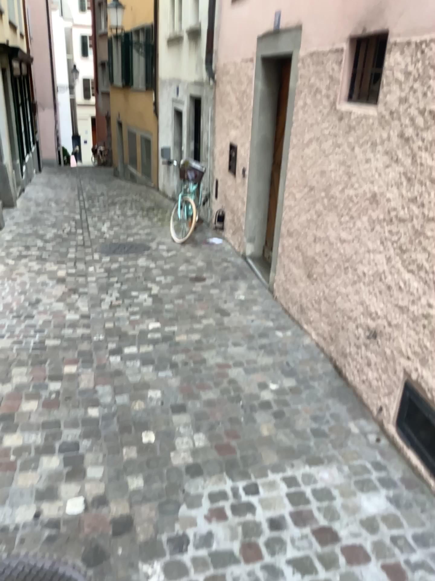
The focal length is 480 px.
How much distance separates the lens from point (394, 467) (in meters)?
2.28

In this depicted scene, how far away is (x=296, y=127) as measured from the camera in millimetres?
3754

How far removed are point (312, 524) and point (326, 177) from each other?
2.14 m

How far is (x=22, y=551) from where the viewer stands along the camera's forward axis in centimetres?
184

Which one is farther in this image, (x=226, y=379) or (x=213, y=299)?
(x=213, y=299)

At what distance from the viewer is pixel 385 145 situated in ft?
8.02

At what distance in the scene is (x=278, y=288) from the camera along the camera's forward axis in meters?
4.33

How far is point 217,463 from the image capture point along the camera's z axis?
2314 millimetres

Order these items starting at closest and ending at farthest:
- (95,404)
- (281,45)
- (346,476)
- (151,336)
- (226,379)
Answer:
(346,476) < (95,404) < (226,379) < (151,336) < (281,45)

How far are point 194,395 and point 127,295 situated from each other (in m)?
1.92

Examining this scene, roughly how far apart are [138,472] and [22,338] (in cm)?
180

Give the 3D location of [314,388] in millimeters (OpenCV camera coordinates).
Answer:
(613, 647, 2973)

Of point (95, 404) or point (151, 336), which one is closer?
point (95, 404)

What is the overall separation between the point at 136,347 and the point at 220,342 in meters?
0.63

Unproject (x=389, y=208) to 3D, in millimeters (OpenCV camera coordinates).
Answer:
(884, -384, 2436)

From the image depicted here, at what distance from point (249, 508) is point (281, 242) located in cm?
261

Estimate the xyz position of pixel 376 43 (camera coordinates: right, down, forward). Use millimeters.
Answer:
(945, -1425, 2824)

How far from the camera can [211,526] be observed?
1947 millimetres

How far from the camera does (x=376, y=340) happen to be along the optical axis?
2.53 metres

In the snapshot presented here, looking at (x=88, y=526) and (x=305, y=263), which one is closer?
(x=88, y=526)

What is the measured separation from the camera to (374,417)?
99.3 inches

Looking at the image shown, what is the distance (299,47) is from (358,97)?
1.00m

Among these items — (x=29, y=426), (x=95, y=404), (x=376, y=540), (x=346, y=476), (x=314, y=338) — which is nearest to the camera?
(x=376, y=540)
